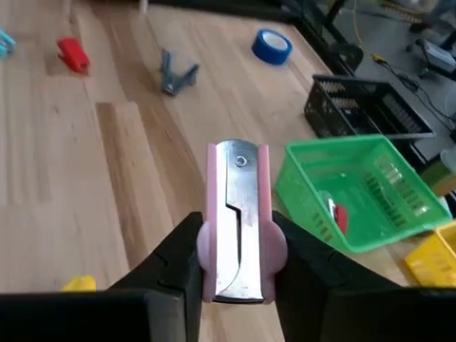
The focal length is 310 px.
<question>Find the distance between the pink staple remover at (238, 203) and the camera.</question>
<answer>3.8in</answer>
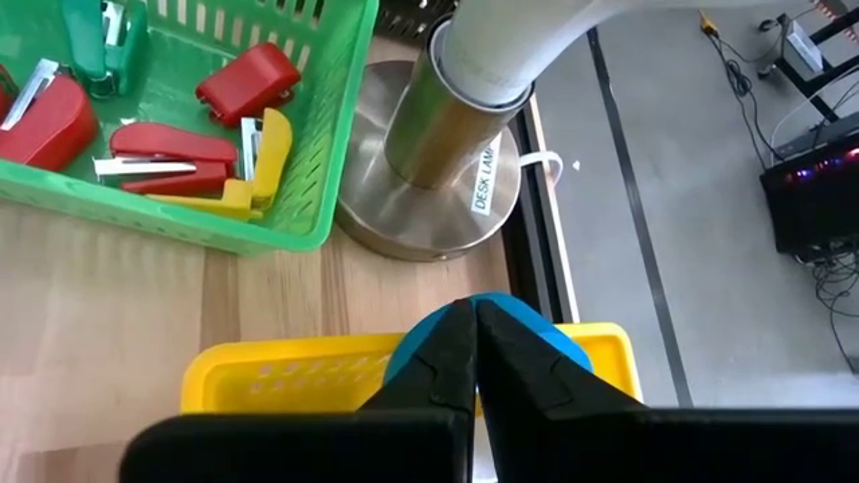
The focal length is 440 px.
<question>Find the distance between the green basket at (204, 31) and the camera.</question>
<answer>7.2in</answer>
